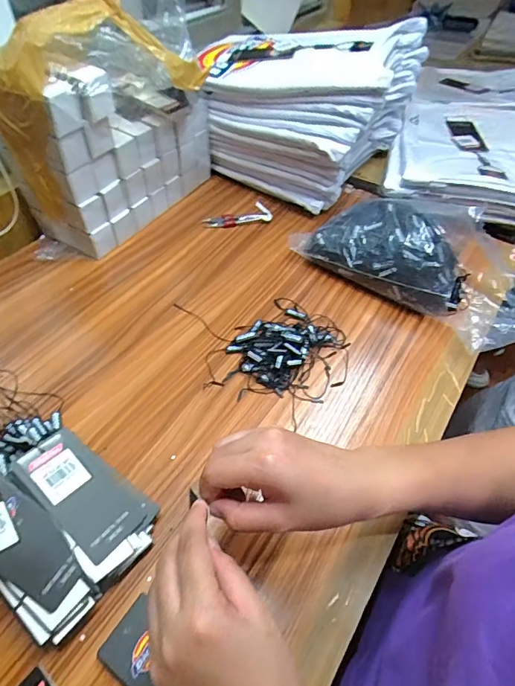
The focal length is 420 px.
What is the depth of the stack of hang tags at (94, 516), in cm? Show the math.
Endpoints: (30, 450), (139, 557)
Real size ≈ 13.0 cm
Size in the image = sqrt((139 - 30)^2 + (557 - 450)^2) = 153 px
Distance from the camera = focal length * real size / size in the image = 420 * 13.0 / 153 = 35.7 cm
